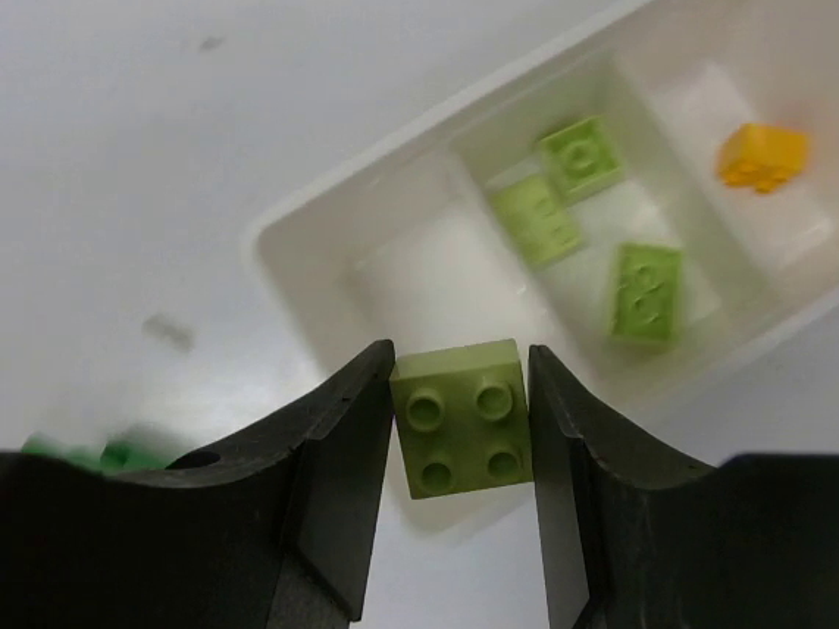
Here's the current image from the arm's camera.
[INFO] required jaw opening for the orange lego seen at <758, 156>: 1.6 inches.
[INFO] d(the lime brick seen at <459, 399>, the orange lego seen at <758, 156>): 8.7 inches.
